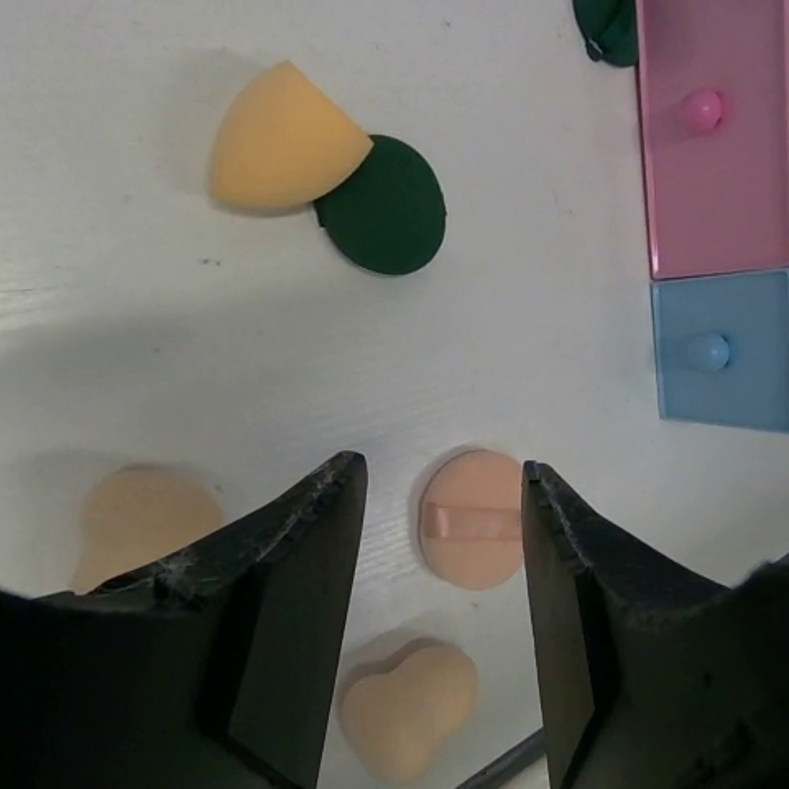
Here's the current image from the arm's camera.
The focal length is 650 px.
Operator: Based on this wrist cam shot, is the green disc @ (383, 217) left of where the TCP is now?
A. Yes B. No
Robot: A
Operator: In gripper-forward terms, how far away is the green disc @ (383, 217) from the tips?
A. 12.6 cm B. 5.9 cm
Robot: A
